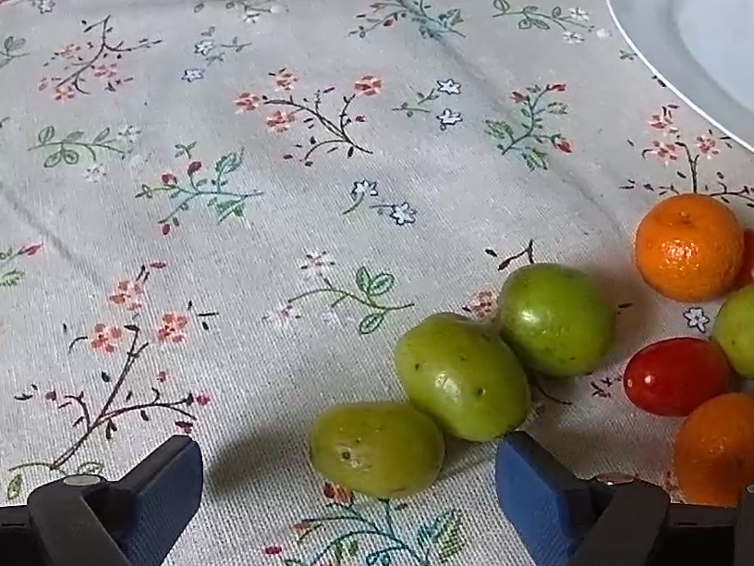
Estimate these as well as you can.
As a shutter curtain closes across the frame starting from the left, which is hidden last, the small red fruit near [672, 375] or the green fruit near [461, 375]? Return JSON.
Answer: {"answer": "the small red fruit"}
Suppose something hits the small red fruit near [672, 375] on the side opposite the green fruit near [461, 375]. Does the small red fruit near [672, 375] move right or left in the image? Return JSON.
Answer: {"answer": "left"}
